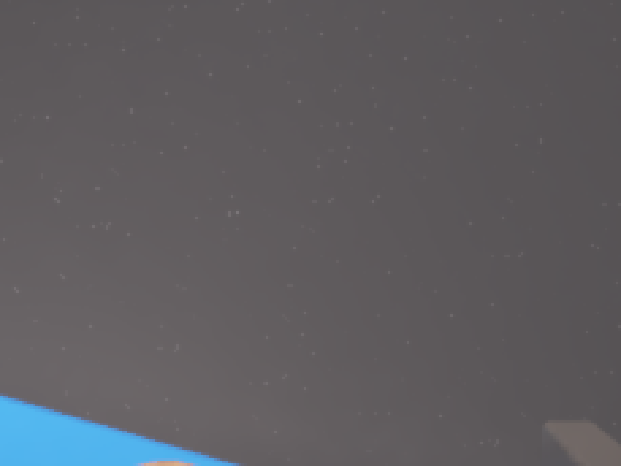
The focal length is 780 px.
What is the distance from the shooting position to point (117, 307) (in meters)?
1.08

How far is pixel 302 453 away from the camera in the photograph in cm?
102.7

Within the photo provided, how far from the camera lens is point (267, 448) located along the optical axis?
1021mm

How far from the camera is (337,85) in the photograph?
1345 millimetres

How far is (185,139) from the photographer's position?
123.7cm

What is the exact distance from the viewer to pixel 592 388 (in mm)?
1152

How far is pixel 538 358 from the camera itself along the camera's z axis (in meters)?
1.16

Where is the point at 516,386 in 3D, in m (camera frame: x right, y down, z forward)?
(0.293, 0.223, 1.132)

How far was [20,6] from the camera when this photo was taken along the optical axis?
1308mm

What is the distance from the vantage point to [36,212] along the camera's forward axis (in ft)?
3.70
